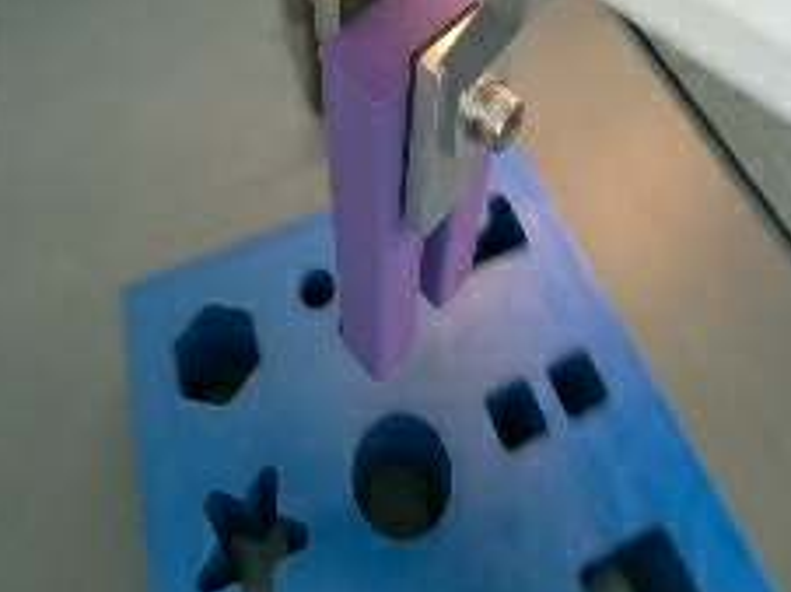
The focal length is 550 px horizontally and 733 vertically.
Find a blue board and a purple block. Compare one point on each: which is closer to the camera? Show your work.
Blue board: at (561, 481), depth ≈ 23.2 cm
Purple block: at (369, 64), depth ≈ 12.0 cm
Compare the depths: 12.0 < 23.2
Closer to the camera: purple block
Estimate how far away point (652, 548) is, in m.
0.235
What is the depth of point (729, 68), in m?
0.064
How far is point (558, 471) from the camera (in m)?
0.234
